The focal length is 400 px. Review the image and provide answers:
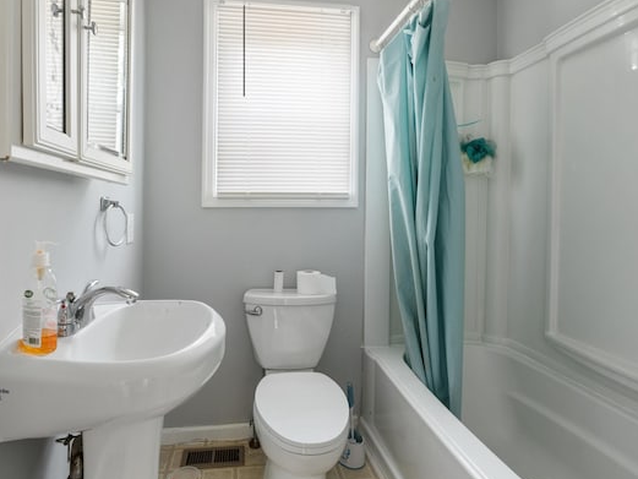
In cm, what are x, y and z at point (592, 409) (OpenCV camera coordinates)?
(102, 64, 158)

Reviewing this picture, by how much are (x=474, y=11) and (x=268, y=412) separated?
7.20 ft

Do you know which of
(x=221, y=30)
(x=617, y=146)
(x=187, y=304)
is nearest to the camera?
(x=187, y=304)

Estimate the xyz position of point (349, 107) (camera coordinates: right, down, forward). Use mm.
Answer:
(152, -676, 2047)

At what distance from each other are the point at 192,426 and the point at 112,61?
65.7 inches

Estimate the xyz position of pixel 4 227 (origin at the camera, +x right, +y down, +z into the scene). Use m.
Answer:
(-0.65, -0.03, 0.77)

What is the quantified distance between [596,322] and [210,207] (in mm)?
1696

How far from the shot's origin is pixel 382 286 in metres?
2.04

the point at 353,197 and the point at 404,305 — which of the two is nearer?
the point at 404,305

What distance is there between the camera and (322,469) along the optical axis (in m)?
1.32

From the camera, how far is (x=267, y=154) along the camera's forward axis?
1.99 metres

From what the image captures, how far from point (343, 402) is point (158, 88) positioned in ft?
5.32

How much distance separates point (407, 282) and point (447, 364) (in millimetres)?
367

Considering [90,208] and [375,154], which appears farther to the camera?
[375,154]

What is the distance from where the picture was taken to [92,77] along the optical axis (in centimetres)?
104

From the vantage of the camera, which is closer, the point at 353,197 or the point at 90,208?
the point at 90,208

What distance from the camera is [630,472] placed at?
1406 mm

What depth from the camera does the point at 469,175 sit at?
2.09 meters

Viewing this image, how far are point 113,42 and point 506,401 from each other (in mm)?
2187

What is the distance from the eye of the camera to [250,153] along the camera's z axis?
1974 millimetres

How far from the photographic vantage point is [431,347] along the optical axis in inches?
62.7

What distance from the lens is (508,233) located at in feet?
6.83

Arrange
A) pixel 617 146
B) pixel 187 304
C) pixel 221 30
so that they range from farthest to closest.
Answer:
pixel 221 30, pixel 617 146, pixel 187 304
